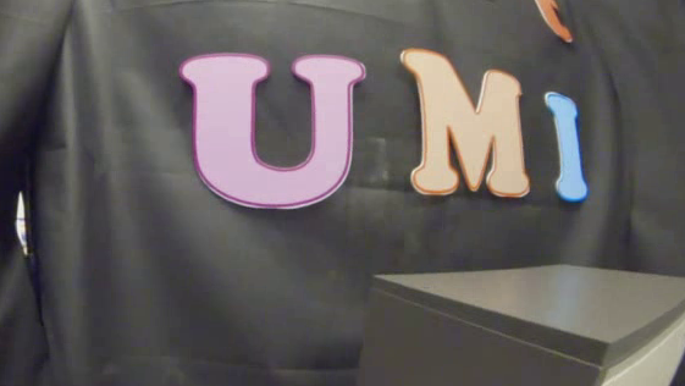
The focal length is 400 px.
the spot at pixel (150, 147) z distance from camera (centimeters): 61.7
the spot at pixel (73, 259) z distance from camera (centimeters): 47.4
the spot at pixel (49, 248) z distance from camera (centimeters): 45.6
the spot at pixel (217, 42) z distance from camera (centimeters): 64.9
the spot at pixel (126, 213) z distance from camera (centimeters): 58.8
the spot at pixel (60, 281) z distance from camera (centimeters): 46.0
